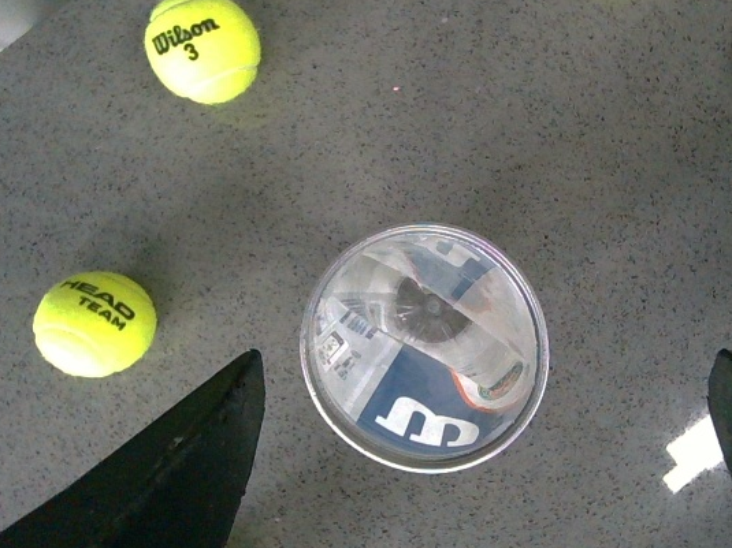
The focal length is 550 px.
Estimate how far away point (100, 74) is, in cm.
38.0
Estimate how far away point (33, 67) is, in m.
0.38
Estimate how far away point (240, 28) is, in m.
0.33
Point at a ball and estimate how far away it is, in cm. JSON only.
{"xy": [95, 324], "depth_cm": 31.6}
